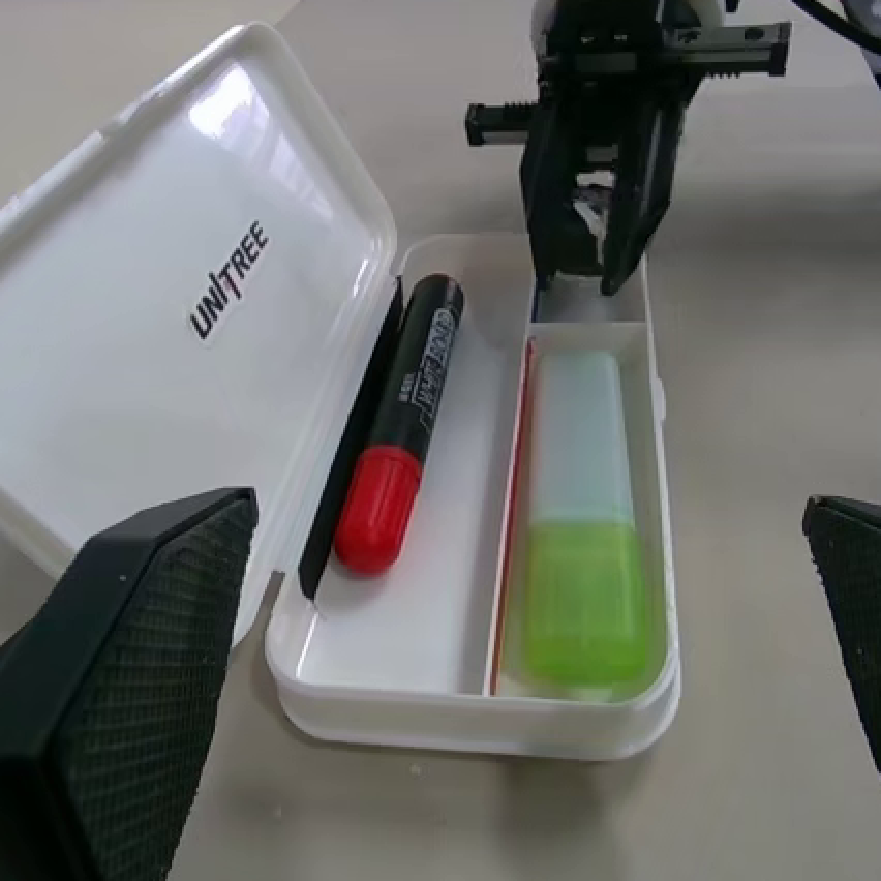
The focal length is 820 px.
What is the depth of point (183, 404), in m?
0.182
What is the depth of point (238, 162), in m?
0.224
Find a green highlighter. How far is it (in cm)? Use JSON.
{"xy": [588, 640], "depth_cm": 17.6}
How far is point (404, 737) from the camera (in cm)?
17.1
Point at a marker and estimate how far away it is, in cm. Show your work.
Position in the image: (389, 466)
Edge pixels: (375, 416), (430, 433)
Apparent span = √((430 - 375)² + (433 - 416)²) = 58 px
True span ≈ 1.6 cm
Distance from the camera = focal length · true span / apparent span = 820 · 1.6 / 58 = 22.6 cm
